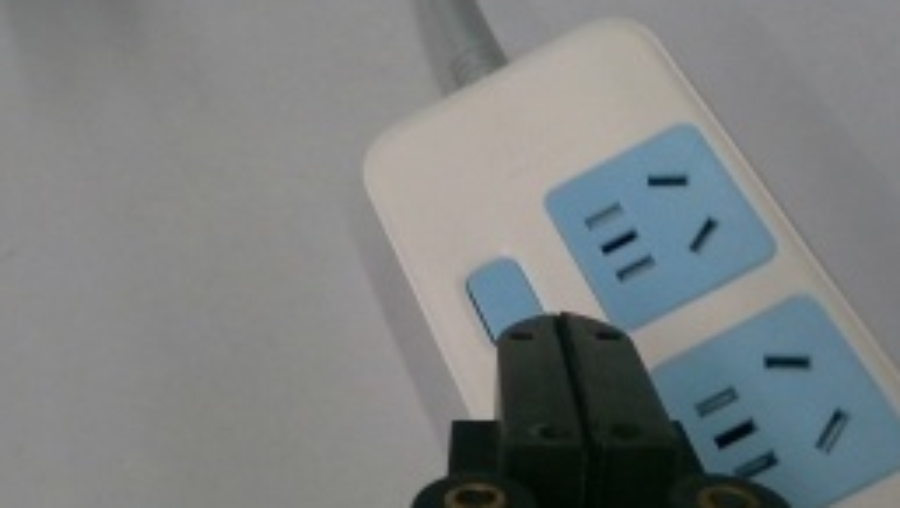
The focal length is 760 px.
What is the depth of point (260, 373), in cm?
18.8
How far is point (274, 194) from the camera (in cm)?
20.5
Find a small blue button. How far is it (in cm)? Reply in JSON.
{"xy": [499, 296], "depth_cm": 15.0}
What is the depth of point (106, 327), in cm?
20.2
